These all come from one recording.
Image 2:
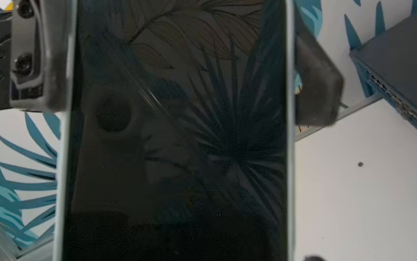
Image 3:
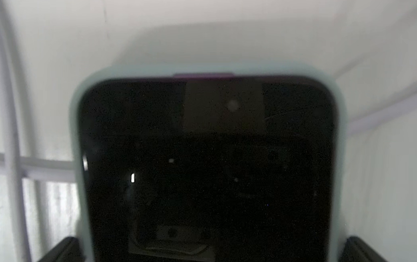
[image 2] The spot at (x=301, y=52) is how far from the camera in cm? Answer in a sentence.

The spot at (x=301, y=52) sits about 11.9 centimetres away.

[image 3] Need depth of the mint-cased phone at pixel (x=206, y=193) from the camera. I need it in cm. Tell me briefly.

Roughly 8.4 centimetres.

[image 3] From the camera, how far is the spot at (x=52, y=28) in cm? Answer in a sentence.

It's about 8.2 centimetres away.

